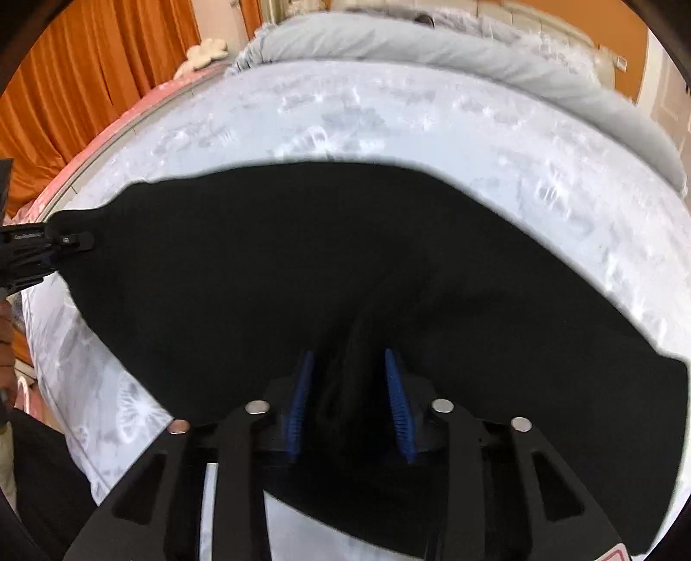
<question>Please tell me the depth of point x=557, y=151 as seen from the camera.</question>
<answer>27.5 cm</answer>
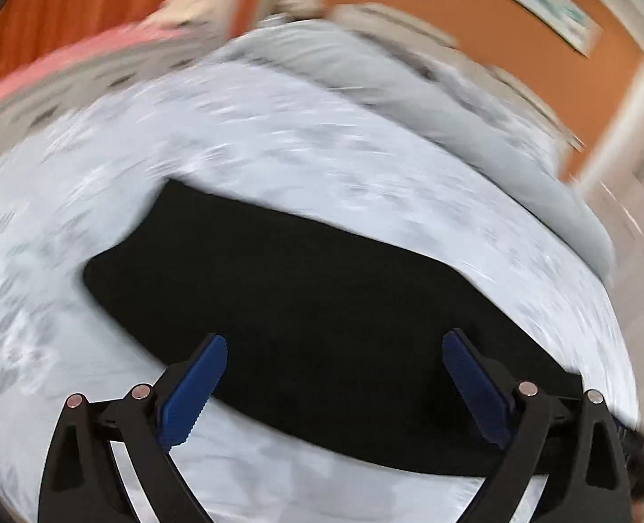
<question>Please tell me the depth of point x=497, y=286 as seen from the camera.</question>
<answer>36.1 cm</answer>
